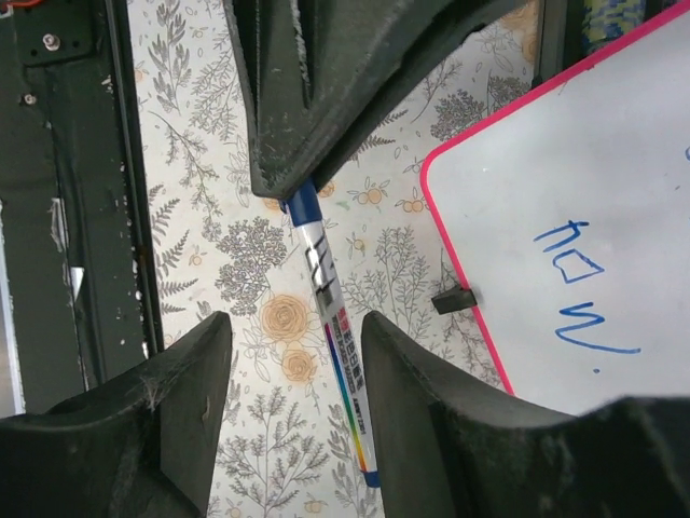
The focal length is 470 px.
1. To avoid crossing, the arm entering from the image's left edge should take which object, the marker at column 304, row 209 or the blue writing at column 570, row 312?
The marker.
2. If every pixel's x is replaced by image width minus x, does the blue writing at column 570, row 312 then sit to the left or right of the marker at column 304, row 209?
Left.
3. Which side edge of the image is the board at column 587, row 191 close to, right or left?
Right.
